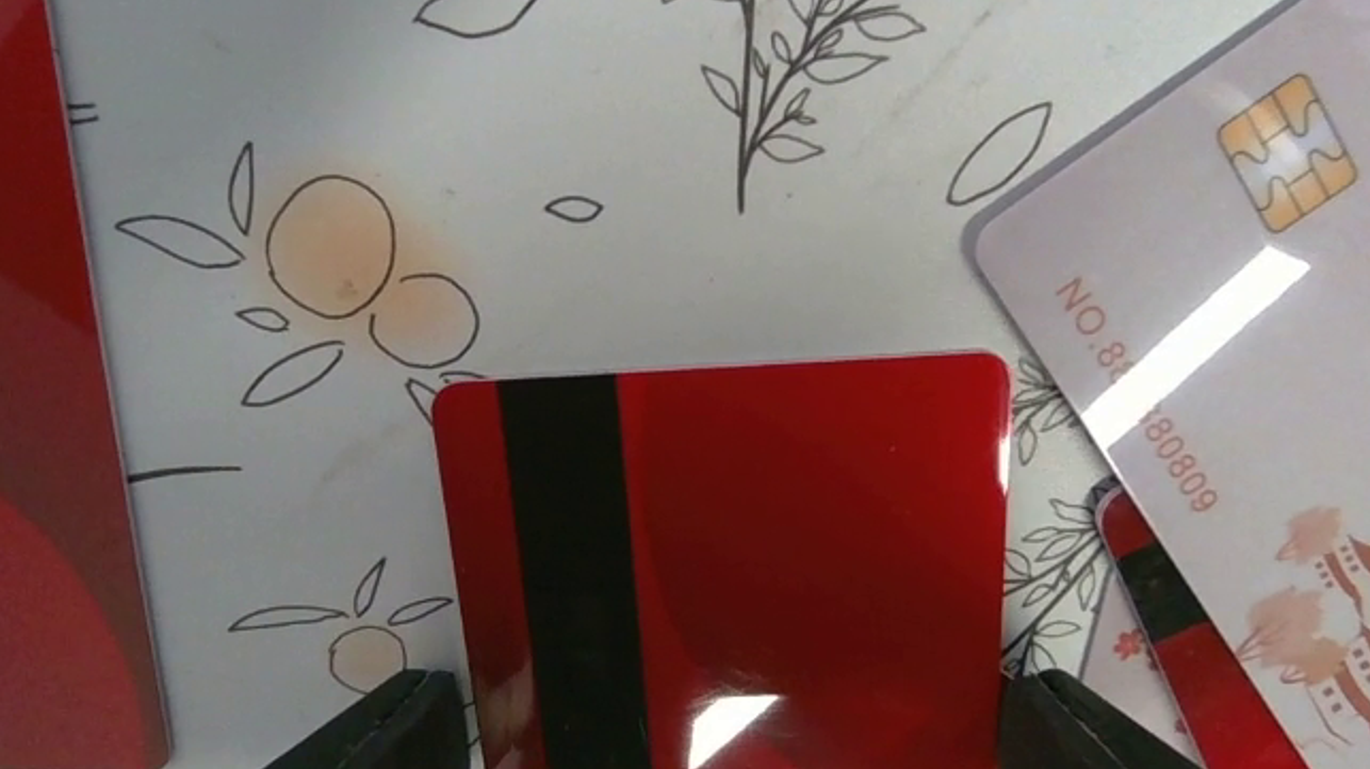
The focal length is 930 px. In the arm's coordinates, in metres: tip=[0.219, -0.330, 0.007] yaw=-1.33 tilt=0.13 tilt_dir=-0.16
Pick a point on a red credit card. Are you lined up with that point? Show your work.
Red credit card: at (725, 527)
Going straight down, the gripper lands at: (737, 720)
Offset right in the image ≈ -0.001 m
Offset up in the image ≈ 0.022 m
Image right, in the arm's axes = (cos(yaw), sin(yaw)) = (cos(-1.33), sin(-1.33)) = (0.238, -0.971)
Image up, in the arm's axes = (-sin(yaw), cos(yaw)) = (0.971, 0.238)
Move = offset right * image right + offset up * image up = -0.001 * (0.238, -0.971) + 0.022 * (0.971, 0.238) = (0.021, 0.006) m
Target = tip + move = (0.219, -0.330) + (0.021, 0.006) = (0.240, -0.324) m
Length of the move = sqrt(0.021^2 + 0.006^2) = 0.022 m
Lined up (within 0.02 m)? 0.022 >= 0.02, so no
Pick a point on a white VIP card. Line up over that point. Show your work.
White VIP card: at (1302, 273)
Going straight down, the gripper lands at: (737, 720)
Offset right in the image ≈ 0.052 m
Offset up in the image ≈ 0.045 m
Image right, in the arm's axes = (cos(yaw), sin(yaw)) = (cos(-1.33), sin(-1.33)) = (0.238, -0.971)
Image up, in the arm's axes = (-sin(yaw), cos(yaw)) = (0.971, 0.238)
Move = offset right * image right + offset up * image up = 0.052 * (0.238, -0.971) + 0.045 * (0.971, 0.238) = (0.056, -0.040) m
Target = tip + move = (0.219, -0.330) + (0.056, -0.040) = (0.275, -0.370) m
Length of the move = sqrt(0.056^2 + (-0.040)^2) = 0.069 m
Lined up to begin with (within 0.02 m)? 0.069 >= 0.02, so no
